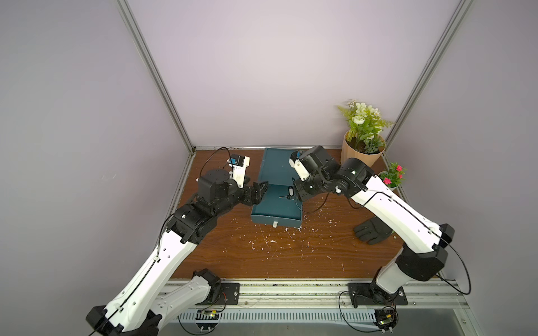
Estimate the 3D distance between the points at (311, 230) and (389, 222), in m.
0.500
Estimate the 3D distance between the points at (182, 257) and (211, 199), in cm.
13.5
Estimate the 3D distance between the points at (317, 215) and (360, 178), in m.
0.551
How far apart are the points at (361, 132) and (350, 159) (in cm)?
57.4
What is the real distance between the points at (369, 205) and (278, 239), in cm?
52.9
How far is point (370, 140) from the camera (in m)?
1.022
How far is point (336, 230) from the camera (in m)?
0.914
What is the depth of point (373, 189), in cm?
43.7
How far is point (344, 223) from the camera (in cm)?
92.8
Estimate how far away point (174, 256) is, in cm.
41.9
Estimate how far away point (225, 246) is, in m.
0.876
